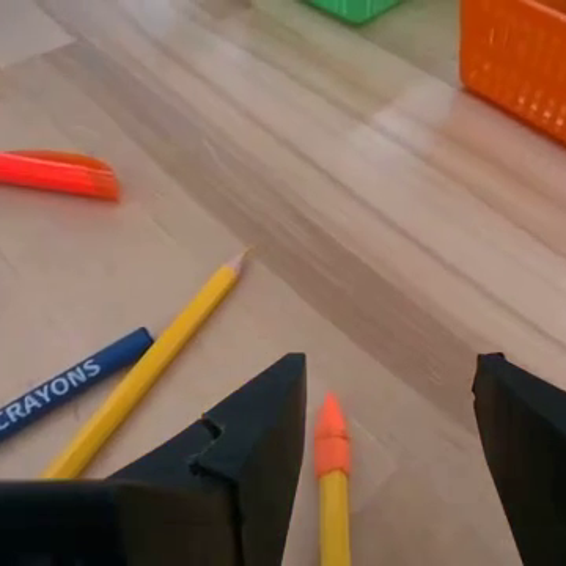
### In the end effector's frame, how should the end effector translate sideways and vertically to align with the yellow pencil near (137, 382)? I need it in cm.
left: 7.5, down: 2.7

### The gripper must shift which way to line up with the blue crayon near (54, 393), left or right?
left

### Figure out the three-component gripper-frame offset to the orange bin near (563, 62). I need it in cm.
right: 7.8, up: 6.8, forward: 13.1

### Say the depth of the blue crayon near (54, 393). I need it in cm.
15.1

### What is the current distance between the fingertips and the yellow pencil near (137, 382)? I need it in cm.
8.9

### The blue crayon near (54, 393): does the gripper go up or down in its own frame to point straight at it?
down

